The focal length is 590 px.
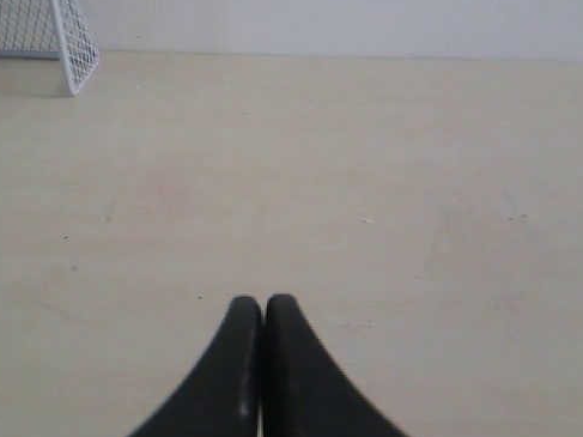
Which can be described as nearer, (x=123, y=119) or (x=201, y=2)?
(x=123, y=119)

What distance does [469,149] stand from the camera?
20.02 inches

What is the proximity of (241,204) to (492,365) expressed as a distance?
201 millimetres

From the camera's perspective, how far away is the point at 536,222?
0.428m

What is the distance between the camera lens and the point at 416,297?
0.365 meters

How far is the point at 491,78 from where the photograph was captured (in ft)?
2.064

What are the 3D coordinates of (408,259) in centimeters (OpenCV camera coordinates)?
(7.7, 2.6, 39.2)

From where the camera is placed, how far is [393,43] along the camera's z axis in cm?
65.9

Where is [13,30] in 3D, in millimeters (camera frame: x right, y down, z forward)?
(-306, -207, 632)

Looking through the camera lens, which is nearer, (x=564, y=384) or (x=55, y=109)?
(x=564, y=384)

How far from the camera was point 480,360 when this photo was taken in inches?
12.94

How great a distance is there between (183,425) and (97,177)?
41.3 centimetres

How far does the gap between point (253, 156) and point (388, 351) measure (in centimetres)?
22.0

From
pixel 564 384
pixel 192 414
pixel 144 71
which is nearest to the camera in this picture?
pixel 192 414

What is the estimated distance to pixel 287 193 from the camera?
1.468 ft

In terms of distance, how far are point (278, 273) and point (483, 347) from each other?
126 mm

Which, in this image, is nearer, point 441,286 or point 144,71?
point 441,286

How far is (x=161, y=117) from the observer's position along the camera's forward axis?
0.544 meters

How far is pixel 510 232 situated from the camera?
1.372 ft

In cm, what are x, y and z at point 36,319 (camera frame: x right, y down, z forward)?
(-14.7, 5.8, 34.0)

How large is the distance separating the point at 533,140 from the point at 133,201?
34.4 cm

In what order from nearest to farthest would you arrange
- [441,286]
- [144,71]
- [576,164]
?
[441,286], [576,164], [144,71]

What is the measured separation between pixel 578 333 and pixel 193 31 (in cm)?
49.6
